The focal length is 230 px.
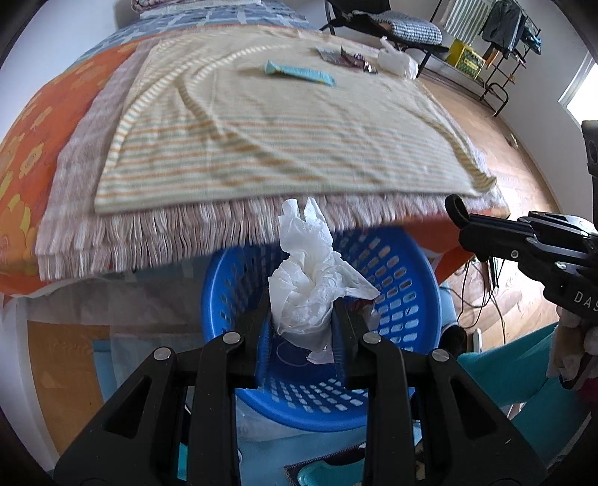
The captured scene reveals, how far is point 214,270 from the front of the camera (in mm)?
201

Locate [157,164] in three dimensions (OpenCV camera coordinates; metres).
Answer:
(-0.123, -0.062, 0.163)

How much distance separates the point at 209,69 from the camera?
234mm

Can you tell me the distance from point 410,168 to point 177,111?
26.1 cm

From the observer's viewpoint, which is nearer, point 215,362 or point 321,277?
point 215,362

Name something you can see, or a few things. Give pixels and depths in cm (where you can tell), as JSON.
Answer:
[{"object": "blue perforated basket", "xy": [429, 276], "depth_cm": 23.8}, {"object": "drying rack", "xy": [496, 86]}, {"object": "crumpled white tissue", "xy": [310, 283], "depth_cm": 11.1}]

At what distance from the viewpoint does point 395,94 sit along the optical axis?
0.32m

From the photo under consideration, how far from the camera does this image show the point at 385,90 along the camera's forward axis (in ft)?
1.04

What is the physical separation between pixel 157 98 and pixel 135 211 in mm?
153

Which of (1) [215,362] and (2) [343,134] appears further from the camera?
(2) [343,134]

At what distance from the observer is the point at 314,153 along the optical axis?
20.3 centimetres

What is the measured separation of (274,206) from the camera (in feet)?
0.56

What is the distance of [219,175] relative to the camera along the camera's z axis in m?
0.17

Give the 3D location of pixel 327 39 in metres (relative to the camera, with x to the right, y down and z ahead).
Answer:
(0.064, -0.463, 0.393)

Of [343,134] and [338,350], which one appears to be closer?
[338,350]

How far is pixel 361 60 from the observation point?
1.008 feet

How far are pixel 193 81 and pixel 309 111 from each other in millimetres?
153

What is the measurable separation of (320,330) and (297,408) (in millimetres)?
148
